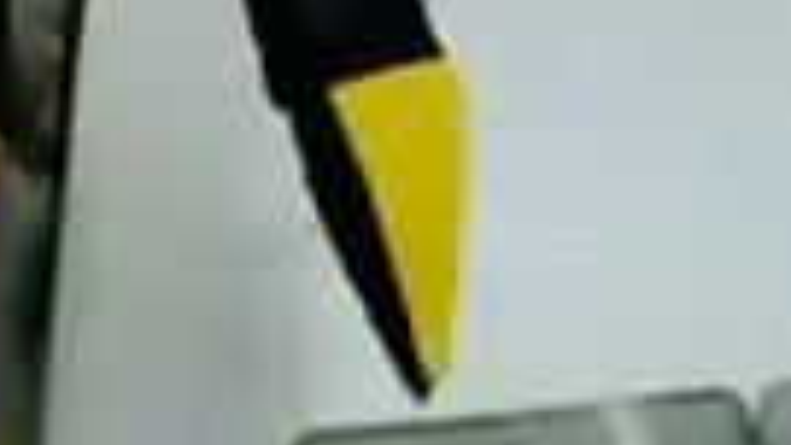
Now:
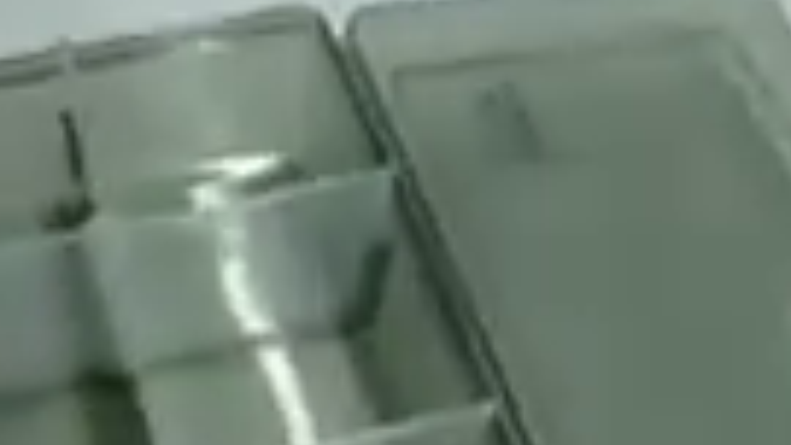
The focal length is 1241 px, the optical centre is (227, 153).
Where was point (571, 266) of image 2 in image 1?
out of view
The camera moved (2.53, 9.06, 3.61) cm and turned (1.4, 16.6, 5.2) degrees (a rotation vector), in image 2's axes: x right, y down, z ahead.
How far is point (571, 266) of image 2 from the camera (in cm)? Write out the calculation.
Same point in image 1: out of view, so can't triangulate
Depth by eye ≈ 25.2 cm
